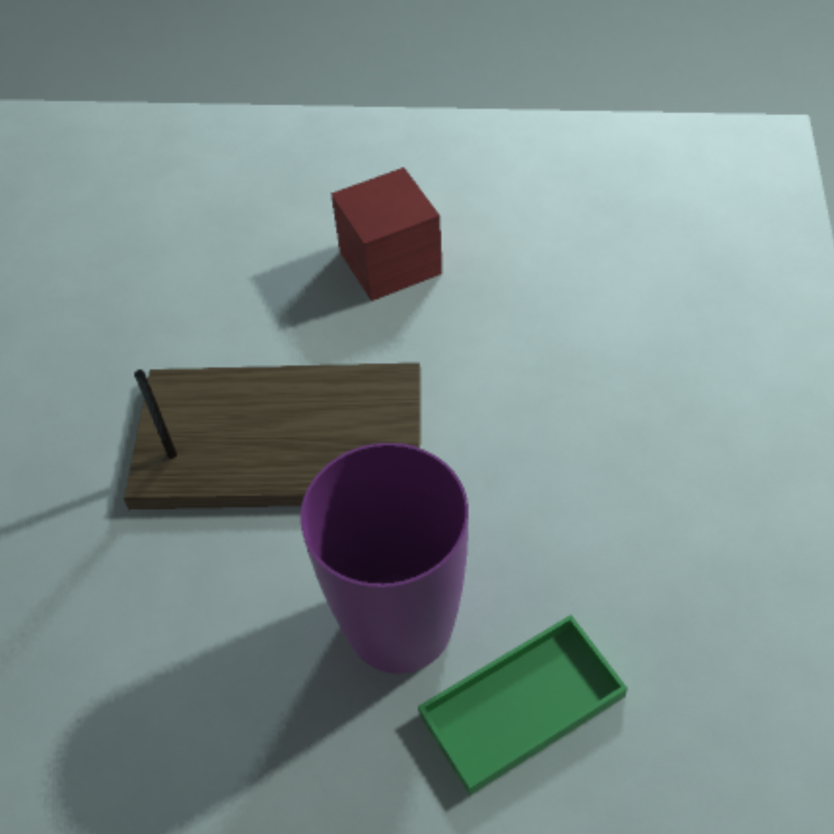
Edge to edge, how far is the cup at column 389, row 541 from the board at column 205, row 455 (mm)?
about 39 mm
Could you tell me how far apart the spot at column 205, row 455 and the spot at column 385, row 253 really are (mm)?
about 149 mm
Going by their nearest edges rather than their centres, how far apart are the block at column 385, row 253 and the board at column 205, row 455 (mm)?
about 54 mm
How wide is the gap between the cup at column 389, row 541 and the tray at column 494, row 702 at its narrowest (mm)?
about 16 mm
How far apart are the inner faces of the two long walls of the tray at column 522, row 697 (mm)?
about 37 mm
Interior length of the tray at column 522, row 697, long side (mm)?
about 77 mm
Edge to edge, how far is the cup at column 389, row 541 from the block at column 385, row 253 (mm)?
about 172 mm
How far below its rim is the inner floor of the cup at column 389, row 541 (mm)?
about 94 mm
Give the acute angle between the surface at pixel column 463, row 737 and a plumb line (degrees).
about 90°
